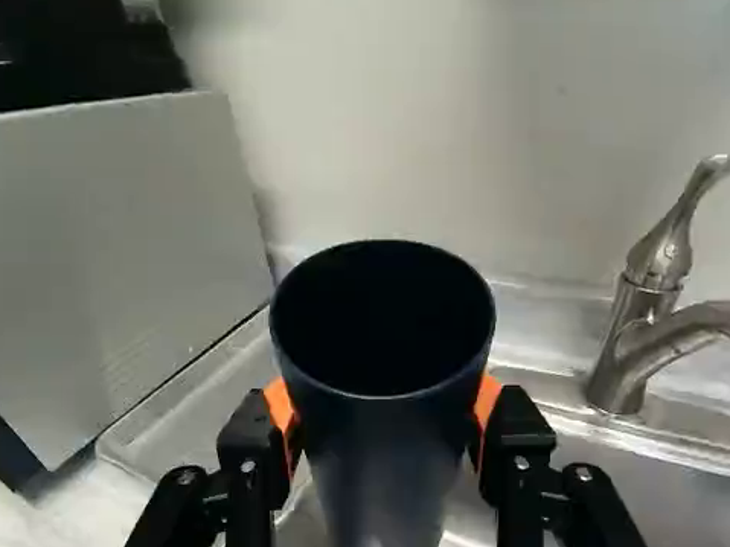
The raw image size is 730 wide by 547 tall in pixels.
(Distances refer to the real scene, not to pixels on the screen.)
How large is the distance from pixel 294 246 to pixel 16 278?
1.166 feet

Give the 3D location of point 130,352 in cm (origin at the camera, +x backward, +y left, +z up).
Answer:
(-39.3, 25.0, -8.6)

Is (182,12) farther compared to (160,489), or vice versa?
(182,12)

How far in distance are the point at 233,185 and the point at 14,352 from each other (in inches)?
11.34

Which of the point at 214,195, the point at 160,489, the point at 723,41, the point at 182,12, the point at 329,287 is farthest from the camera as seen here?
the point at 182,12

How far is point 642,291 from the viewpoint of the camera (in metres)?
0.304

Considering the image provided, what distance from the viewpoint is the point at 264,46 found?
1.635ft

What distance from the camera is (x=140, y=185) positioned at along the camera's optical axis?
1.272 ft

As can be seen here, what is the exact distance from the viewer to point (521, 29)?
1.221ft

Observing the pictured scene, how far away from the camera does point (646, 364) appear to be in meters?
0.298

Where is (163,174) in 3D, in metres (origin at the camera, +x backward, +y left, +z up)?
(-0.409, 0.214, 0.104)

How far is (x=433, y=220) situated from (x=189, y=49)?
41.9cm

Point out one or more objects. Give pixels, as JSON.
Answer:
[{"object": "dark cup", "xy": [390, 459]}]

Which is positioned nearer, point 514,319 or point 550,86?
point 550,86

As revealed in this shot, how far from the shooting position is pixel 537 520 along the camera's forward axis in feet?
0.316

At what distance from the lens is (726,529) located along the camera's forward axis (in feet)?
1.032

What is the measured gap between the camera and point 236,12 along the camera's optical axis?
497 mm

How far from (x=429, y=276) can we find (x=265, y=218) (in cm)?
51.0
